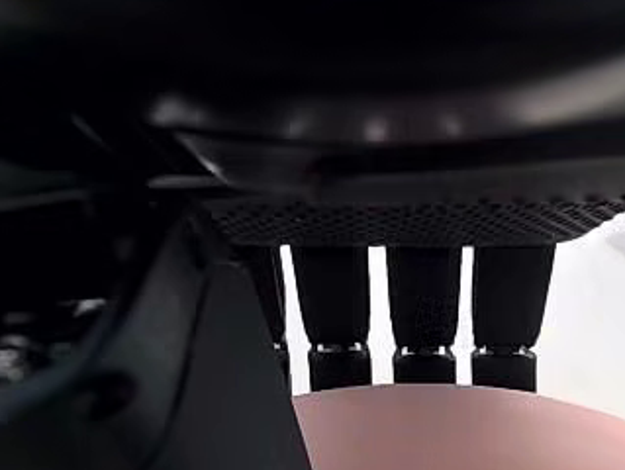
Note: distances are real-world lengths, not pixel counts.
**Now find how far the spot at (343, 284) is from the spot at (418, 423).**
36 mm.

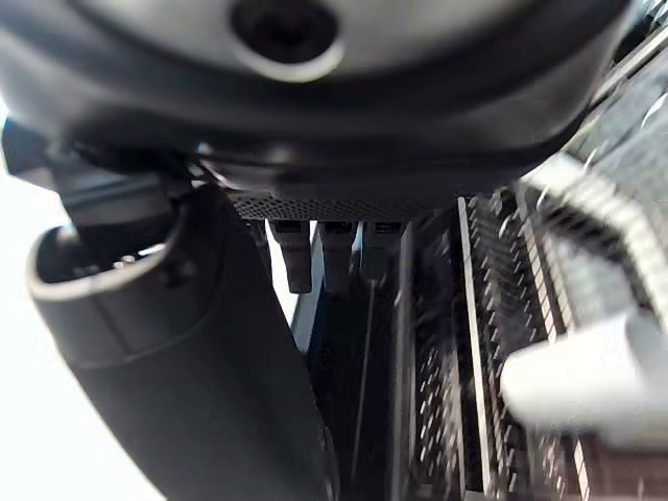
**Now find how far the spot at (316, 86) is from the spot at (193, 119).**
19 mm.

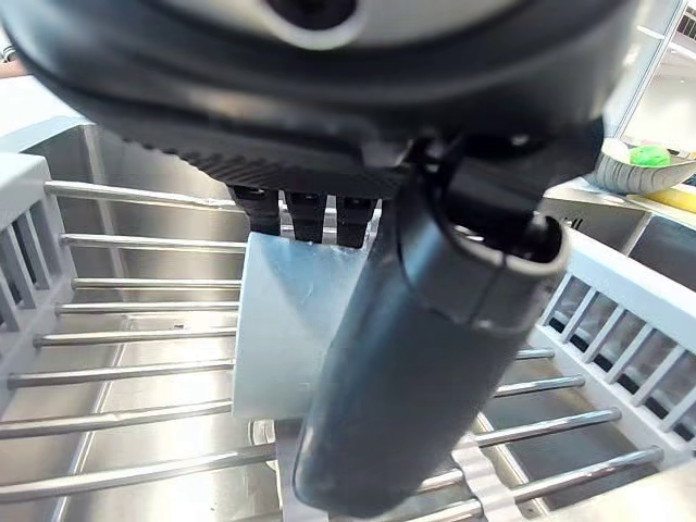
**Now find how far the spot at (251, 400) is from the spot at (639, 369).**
232 mm.

